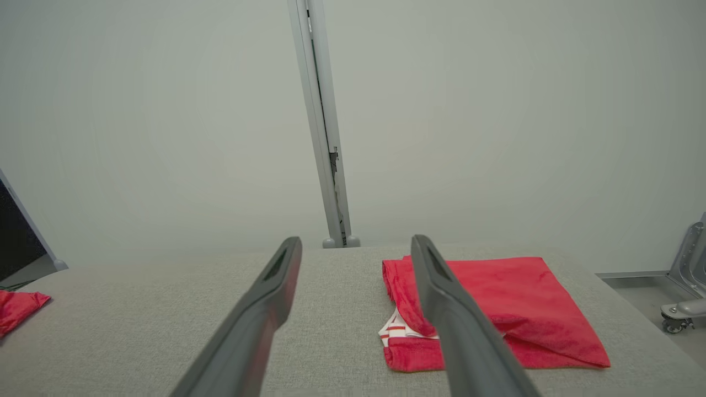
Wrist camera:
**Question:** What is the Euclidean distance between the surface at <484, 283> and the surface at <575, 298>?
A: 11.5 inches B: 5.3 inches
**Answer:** B

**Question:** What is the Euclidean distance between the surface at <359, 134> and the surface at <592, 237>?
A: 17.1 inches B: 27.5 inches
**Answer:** B

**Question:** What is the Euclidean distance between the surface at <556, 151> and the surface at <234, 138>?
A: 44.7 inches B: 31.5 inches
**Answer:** B

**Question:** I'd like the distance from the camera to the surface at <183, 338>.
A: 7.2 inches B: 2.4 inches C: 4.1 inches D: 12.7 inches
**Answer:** D

